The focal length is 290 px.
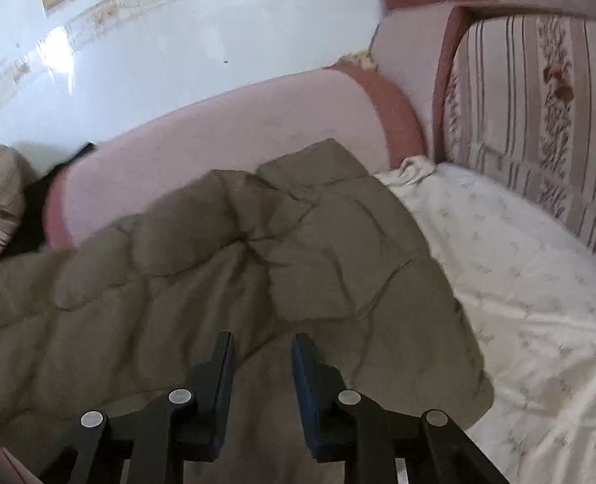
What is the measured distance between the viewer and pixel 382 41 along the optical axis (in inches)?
24.14

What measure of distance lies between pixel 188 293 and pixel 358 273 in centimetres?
11.5

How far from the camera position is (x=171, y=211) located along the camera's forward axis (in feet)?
0.797

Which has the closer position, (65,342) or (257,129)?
(65,342)

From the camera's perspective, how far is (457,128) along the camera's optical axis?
46.8 centimetres

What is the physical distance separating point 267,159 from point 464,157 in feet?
1.193

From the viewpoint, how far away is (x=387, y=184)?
0.485 meters

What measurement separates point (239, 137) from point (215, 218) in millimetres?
284

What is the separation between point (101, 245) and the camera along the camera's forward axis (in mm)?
226

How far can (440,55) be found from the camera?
17.40 inches

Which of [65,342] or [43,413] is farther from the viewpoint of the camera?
[65,342]

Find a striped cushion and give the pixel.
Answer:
(551, 127)

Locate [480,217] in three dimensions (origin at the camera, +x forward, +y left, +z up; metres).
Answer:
(0.366, -0.265, 0.040)

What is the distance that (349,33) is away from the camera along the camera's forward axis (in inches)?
25.38

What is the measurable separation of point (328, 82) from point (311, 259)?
0.461 meters

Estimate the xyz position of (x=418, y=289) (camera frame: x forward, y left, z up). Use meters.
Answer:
(0.174, -0.077, -0.029)

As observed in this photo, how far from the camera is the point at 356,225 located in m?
0.218

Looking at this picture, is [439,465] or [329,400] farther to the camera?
[329,400]
